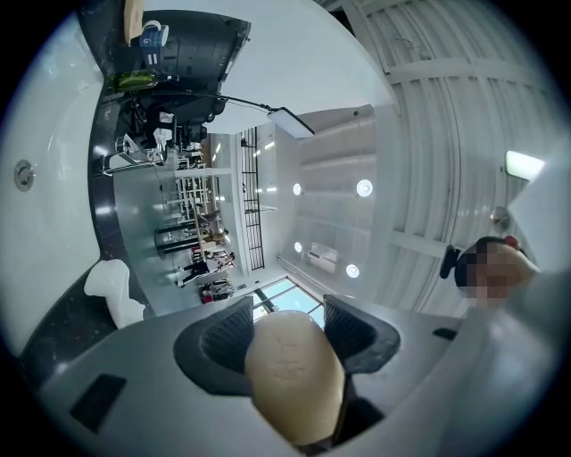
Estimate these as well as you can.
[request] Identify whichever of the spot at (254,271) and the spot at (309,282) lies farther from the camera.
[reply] The spot at (254,271).
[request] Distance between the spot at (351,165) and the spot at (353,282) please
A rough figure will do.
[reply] 4.6m.
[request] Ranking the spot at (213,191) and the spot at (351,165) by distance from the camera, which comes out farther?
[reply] The spot at (213,191).
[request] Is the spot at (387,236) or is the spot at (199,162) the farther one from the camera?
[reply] The spot at (199,162).
